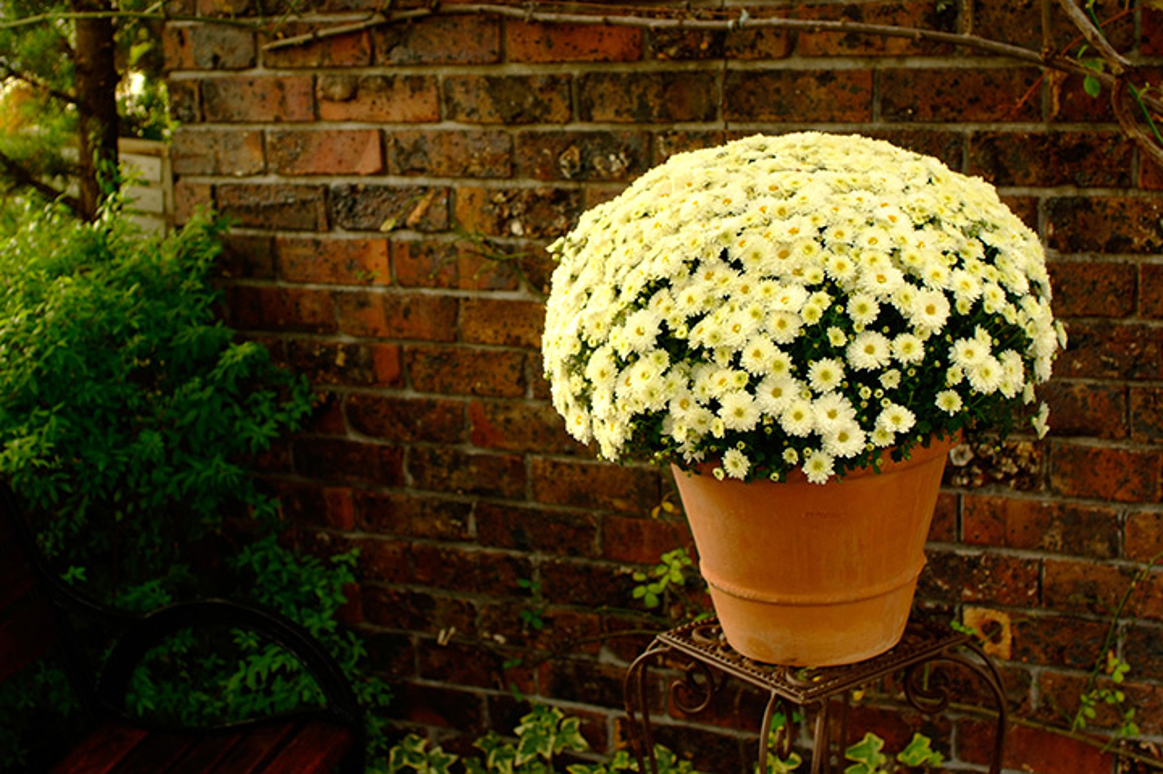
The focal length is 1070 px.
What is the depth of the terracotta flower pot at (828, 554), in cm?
114.4
